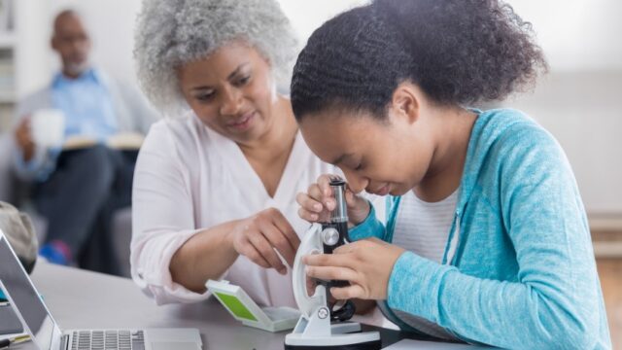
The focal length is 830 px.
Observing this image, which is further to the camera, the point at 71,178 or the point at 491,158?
the point at 71,178

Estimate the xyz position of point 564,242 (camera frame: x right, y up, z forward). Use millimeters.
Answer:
(310, -83, 1013)

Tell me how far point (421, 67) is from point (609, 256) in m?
3.45

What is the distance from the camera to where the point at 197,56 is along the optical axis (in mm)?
1578

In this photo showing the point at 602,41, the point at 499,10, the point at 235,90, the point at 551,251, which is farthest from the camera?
the point at 602,41

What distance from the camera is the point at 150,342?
124cm

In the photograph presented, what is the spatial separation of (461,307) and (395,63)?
0.34 m

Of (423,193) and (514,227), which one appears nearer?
(514,227)

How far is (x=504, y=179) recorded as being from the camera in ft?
3.60

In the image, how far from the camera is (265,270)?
1.69 meters

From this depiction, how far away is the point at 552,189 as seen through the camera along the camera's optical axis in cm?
104

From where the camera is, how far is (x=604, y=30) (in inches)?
161

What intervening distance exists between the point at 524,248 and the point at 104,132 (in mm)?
3898

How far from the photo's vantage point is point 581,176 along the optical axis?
4.22 metres

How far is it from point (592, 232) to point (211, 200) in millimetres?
3093

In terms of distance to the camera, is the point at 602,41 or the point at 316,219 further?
the point at 602,41

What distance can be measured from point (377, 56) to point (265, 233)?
381 millimetres

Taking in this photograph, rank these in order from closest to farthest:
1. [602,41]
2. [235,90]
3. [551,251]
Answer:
[551,251], [235,90], [602,41]

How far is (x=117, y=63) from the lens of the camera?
514 centimetres

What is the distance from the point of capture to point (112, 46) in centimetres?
513

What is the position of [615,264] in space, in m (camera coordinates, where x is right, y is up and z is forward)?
(1.56, -0.46, 4.23)

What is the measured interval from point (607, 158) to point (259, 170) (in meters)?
2.94

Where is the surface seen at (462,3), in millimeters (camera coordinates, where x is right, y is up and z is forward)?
(213, 242, 1167)
